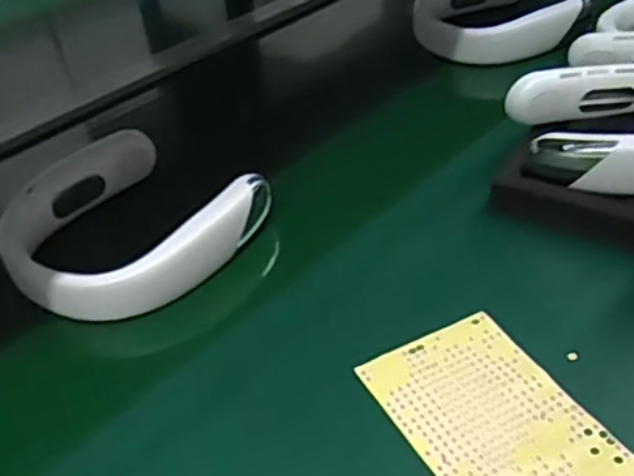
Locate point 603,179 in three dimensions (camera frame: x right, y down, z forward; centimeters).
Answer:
(24.4, -4.8, 61.6)

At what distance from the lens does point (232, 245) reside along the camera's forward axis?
645 mm

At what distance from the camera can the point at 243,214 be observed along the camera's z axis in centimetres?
65.2

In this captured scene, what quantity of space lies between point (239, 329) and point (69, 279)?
148 millimetres

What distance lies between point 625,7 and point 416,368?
636 mm

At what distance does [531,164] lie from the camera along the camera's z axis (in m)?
0.66

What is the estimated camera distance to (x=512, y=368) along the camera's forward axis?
0.51 meters

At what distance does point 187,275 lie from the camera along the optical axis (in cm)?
63.1

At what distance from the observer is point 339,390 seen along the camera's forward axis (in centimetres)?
50.7

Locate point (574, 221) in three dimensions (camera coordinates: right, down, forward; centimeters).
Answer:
(23.0, -1.3, 64.1)

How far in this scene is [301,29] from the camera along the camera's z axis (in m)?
2.38

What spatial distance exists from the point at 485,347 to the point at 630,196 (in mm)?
196

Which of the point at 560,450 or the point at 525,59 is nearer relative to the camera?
the point at 560,450

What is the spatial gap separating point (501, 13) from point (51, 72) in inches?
43.55

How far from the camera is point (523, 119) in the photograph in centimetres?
70.0

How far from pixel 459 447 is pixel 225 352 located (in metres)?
0.18

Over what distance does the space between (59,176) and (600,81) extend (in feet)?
1.66

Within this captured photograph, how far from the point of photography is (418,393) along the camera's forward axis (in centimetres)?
50.5

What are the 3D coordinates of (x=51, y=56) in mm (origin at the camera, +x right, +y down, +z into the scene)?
(-582, -391, 1769)
